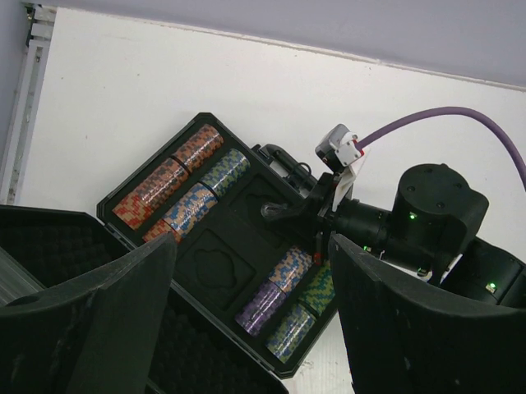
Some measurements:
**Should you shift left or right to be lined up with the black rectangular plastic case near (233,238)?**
left

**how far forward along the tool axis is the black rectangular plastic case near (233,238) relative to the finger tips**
0.159 meters

